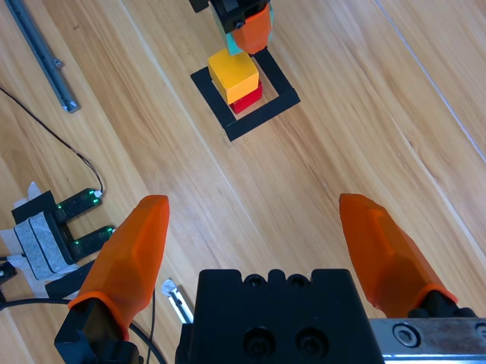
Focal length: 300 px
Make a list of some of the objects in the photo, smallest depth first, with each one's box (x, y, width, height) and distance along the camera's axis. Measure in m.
- metal rail: [370, 318, 116, 46], 0.073 m
- yellow cube: [208, 49, 51, 56], 0.298 m
- red cube: [229, 80, 35, 35], 0.355 m
- silver metal connector: [162, 279, 32, 45], 0.356 m
- metal rail: [5, 0, 75, 113], 0.371 m

